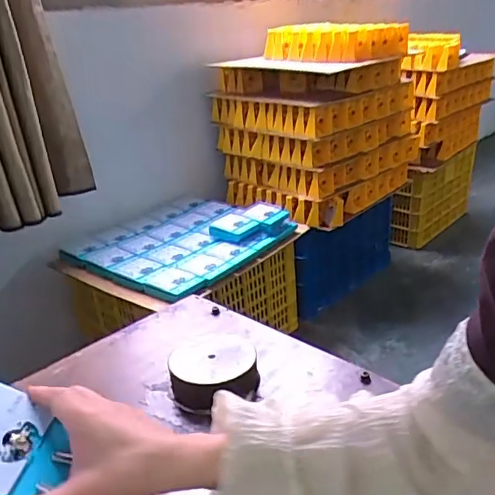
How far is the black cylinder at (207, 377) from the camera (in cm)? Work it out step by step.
Endpoints: (169, 374), (259, 375)
True span ≈ 9.9 cm
Span in pixels = √((259 - 169)² + (375 - 374)²) = 90 px
Focal length ≈ 510 px
Distance = focal length × true span / span in pixels = 510 × 9.9 / 90 = 56.1 cm
